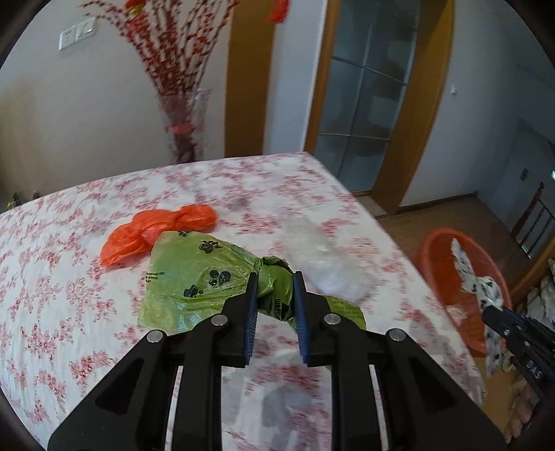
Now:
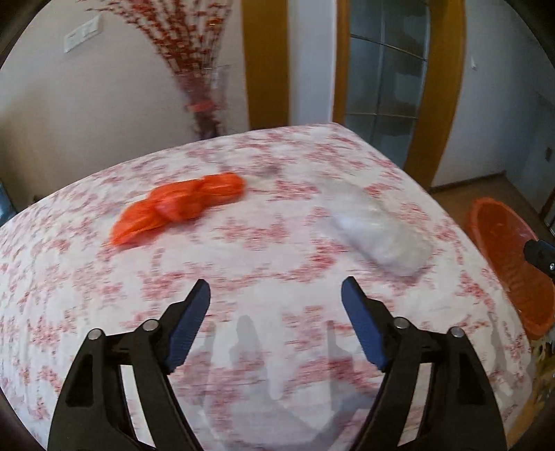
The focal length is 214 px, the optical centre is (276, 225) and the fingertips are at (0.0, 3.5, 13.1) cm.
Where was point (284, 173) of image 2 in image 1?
[252, 206]
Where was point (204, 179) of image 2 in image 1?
[183, 210]
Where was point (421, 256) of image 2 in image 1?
[362, 288]
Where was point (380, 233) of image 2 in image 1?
[325, 270]
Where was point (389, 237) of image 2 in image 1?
[333, 273]
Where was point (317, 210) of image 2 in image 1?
[277, 244]
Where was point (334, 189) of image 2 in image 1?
[293, 226]
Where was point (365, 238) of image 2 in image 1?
[313, 273]
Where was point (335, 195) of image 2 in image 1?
[293, 232]
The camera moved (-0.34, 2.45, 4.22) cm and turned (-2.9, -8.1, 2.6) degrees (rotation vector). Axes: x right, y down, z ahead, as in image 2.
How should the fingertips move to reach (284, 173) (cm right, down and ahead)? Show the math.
Match in image 1: (252, 206)
Lens distortion: small
Without the rotation = (252, 206) rotated by (2.9, 8.1, -2.6) degrees = (281, 196)
Disparity in y = 196 − 173 = 23 px
Pixels from centre = 196 − 225 = -29 px
Depth = (focal length × move down − pixels from centre × move ahead) / disparity = (214 × 2.45 − (-29) × 4.22) / 23 = (524.3 − (-122.38)) / 23 = 646.68 / 23 = 28.1 cm
Right of the camera ≈ 1.1 cm
Down from the camera ≈ -7.0 cm
From the fingertips = (right, down, depth) − fingertips = (1.1, -7.0, 28.1) − (0.0, 3.5, 13.1) = (1.1, -10.5, 15.0) cm
Would closing now pinch that exact spot? no
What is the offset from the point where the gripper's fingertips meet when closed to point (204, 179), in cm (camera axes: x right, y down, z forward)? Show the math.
Match in image 1: (183, 210)
Lens distortion: too large to triangulate
Estimated depth ≈ 22.9 cm
Right of the camera ≈ -8.1 cm
Down from the camera ≈ -5.2 cm
From the fingertips = (right, down, depth) − fingertips = (-8.1, -5.2, 22.9) − (0.0, 3.5, 13.1) = (-8.1, -8.7, 9.8) cm
Would closing now pinch that exact spot? no
